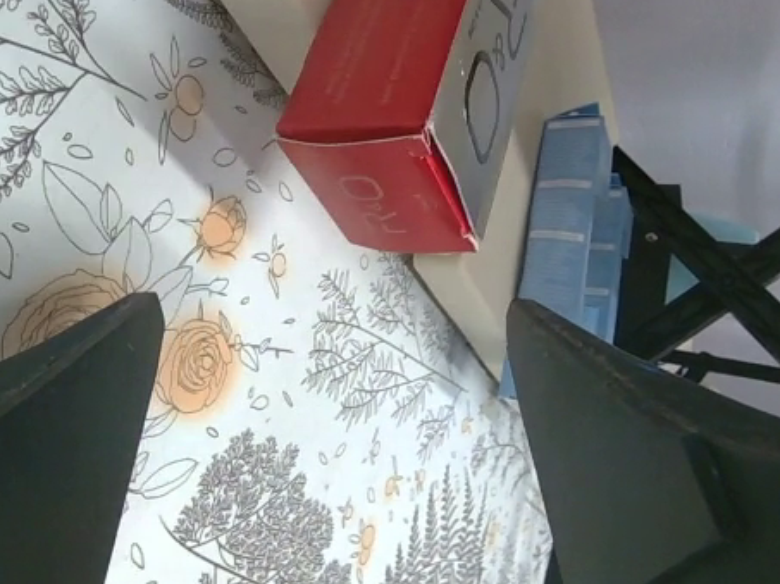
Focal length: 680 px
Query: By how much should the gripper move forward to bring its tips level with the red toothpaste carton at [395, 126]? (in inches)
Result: I'd say 1.1 in.
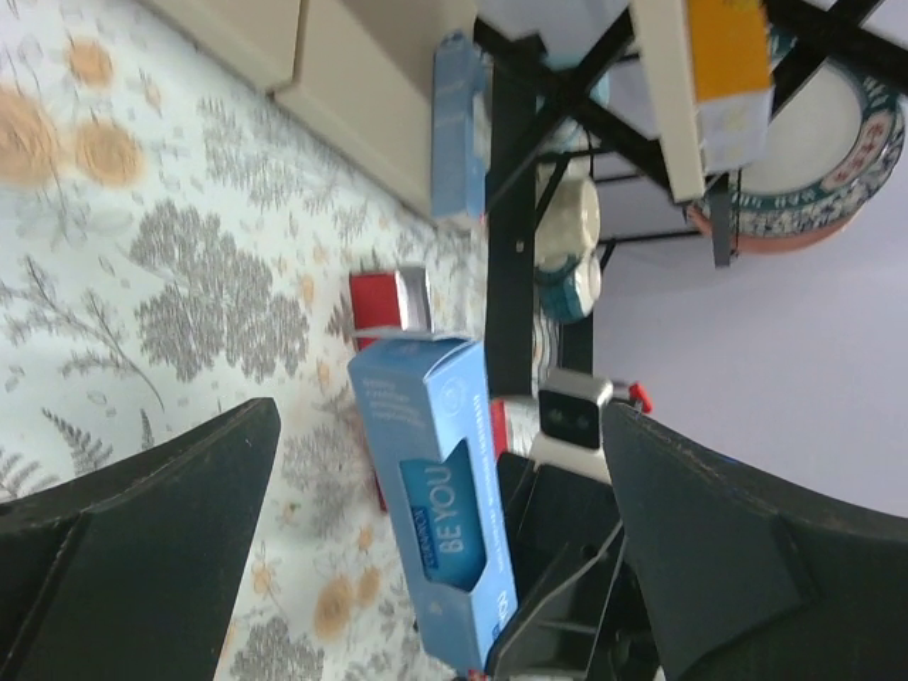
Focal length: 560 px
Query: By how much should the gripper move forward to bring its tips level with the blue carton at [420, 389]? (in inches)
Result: I'd say 1.0 in.
